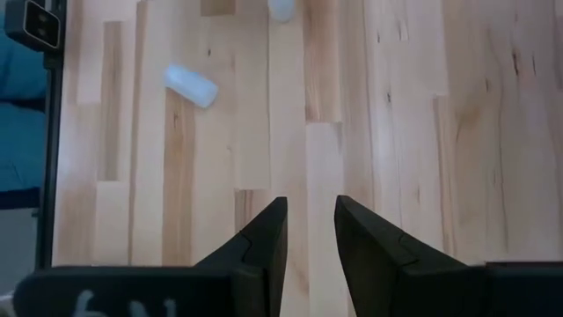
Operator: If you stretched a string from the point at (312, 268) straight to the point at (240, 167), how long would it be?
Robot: Approximately 14.6 centimeters.
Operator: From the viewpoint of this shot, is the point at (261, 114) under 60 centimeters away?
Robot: Yes.
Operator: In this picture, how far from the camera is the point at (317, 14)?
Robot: Approximately 36.4 centimeters.
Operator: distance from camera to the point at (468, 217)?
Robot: Approximately 32.6 centimeters.
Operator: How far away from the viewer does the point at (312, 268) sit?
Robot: Approximately 33.1 centimeters.
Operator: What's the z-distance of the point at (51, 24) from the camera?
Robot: Approximately 36.0 centimeters.
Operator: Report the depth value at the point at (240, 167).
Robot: Approximately 35.0 centimeters.
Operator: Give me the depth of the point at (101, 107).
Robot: Approximately 37.1 centimeters.
